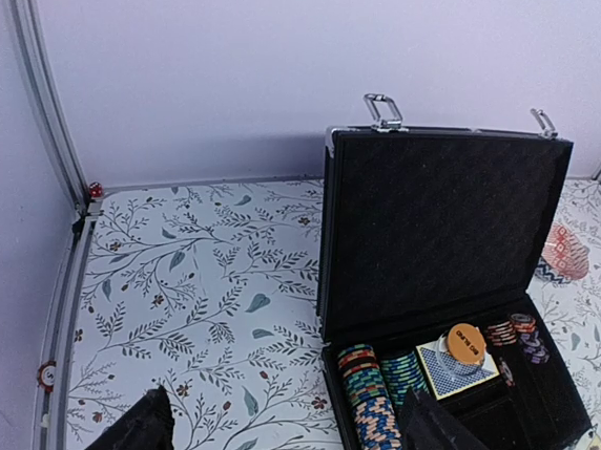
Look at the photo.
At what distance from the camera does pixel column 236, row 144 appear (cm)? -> Approximately 51 cm.
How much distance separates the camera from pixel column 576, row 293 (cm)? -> Close to 46 cm.
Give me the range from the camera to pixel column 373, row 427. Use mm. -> Roughly 283 mm.
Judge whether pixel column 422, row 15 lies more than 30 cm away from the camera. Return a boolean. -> true
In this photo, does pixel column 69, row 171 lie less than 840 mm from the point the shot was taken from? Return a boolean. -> true
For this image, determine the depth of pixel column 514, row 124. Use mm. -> Close to 568 mm.
